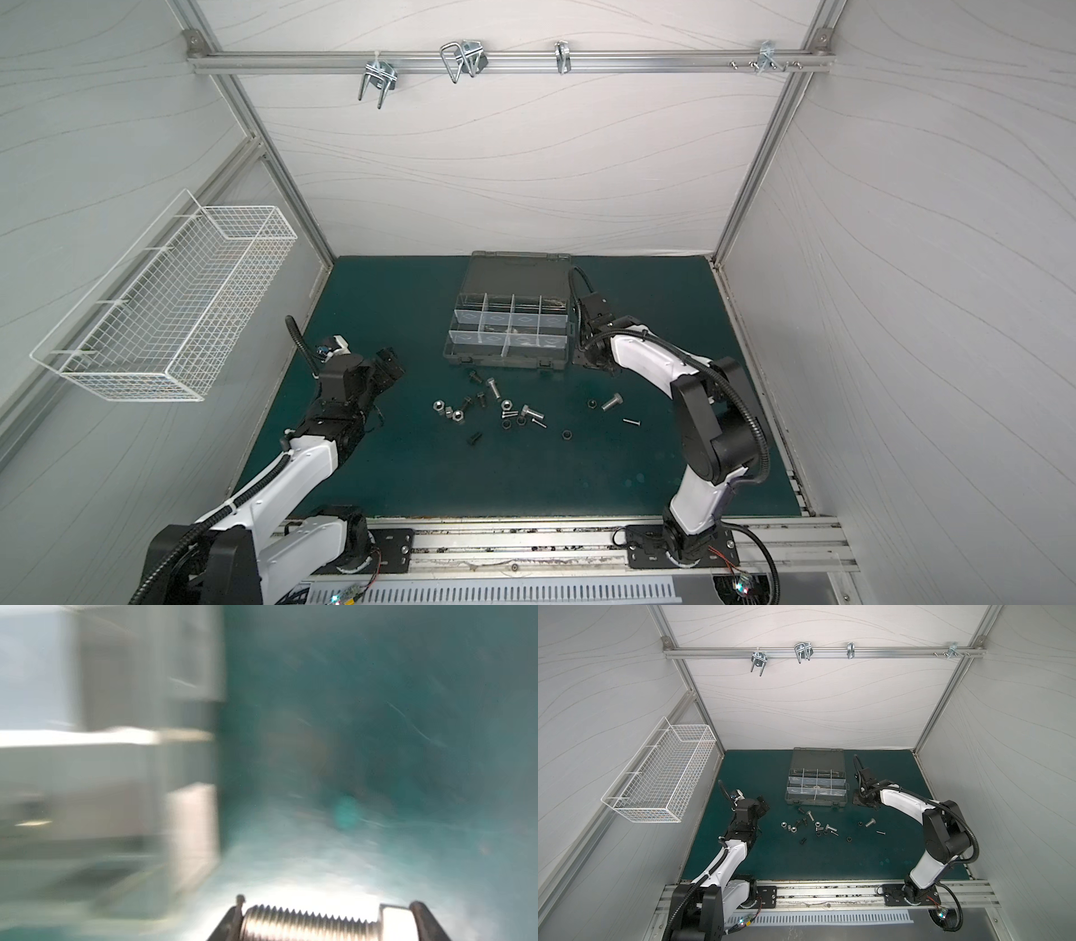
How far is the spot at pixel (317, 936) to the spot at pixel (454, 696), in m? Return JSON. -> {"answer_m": 0.114}
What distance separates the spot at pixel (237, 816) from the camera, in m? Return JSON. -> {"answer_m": 0.163}
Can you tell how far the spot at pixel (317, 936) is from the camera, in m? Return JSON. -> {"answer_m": 0.077}
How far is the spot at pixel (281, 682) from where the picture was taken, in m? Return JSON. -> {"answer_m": 0.149}
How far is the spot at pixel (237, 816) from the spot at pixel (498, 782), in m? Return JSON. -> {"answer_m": 0.127}
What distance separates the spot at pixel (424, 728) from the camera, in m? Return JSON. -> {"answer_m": 0.132}
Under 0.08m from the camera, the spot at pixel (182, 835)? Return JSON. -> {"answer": false}
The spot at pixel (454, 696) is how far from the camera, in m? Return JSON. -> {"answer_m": 0.127}
